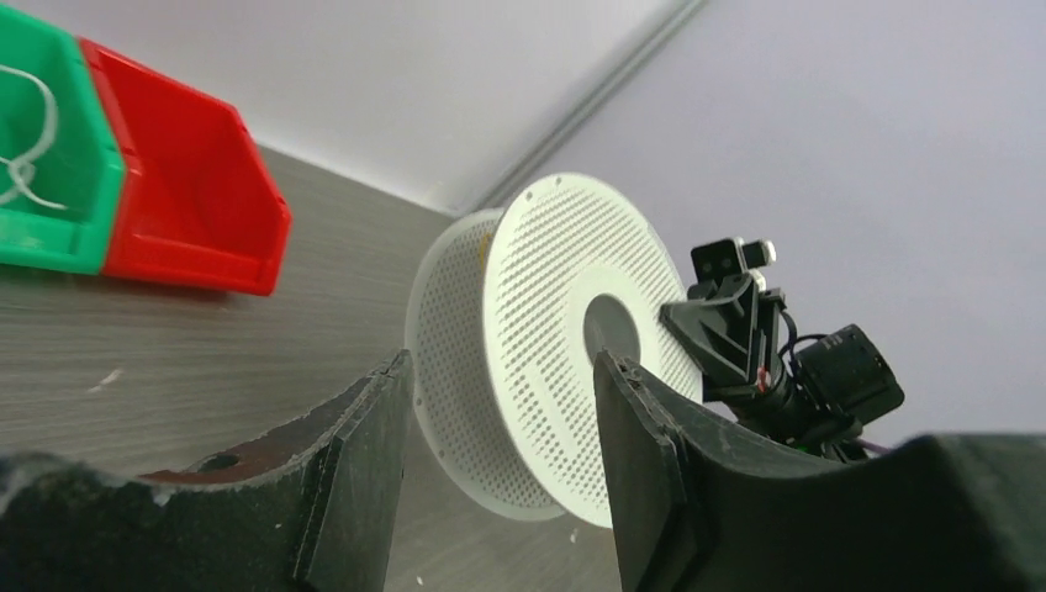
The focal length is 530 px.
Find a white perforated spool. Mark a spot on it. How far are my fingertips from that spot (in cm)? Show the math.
Where the fingertips would meet: pixel (511, 363), depth ≈ 14.9 cm
White perforated spool: pixel (455, 407), depth ≈ 25.0 cm
Forward = object depth - fingertip depth = 25.0 - 14.9 = 10.1 cm
Right of the fingertips ≈ -2.8 cm
Down from the fingertips ≈ 3.3 cm
Straight-line distance = √(forward² + right² + down²) = √(10.1² + (-2.8)² + 3.3²) = 11.0 cm
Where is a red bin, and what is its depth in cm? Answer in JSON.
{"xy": [201, 228], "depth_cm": 45.4}
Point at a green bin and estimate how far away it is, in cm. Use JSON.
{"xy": [52, 239], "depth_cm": 29.9}
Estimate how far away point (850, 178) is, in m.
0.777
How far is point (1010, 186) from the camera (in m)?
0.692
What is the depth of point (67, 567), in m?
0.035
